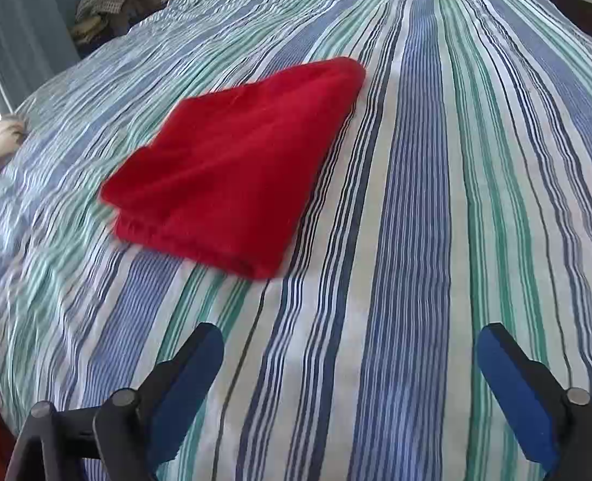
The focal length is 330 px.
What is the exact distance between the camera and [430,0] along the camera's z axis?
0.585 m

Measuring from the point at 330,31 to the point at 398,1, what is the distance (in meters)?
0.283

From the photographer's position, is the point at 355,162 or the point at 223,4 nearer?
the point at 355,162

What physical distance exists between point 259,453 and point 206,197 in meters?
0.172

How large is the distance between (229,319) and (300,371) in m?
0.059

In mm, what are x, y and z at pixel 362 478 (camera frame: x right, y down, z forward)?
(29, 123, 138)

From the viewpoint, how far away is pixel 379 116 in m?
0.305

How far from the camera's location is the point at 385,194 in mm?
245

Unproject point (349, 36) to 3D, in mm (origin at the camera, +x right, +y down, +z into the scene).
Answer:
(75, -324, 454)

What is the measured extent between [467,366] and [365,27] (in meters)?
0.551

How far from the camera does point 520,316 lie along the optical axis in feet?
0.552

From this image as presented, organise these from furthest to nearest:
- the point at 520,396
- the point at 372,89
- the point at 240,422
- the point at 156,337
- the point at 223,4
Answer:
the point at 223,4
the point at 372,89
the point at 156,337
the point at 240,422
the point at 520,396

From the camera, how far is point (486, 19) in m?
0.464

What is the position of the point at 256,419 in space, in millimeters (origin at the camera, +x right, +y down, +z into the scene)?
(-25, 100, 168)

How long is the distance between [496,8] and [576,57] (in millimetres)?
308

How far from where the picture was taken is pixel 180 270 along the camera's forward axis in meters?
0.245

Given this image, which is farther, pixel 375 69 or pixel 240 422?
pixel 375 69

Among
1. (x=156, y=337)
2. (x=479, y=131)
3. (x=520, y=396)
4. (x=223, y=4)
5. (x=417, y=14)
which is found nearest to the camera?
(x=520, y=396)

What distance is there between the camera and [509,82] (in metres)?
0.300

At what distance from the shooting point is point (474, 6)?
0.536 m

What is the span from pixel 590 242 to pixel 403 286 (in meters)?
0.151

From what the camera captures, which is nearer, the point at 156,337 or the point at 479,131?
the point at 156,337

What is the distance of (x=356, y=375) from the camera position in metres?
0.171
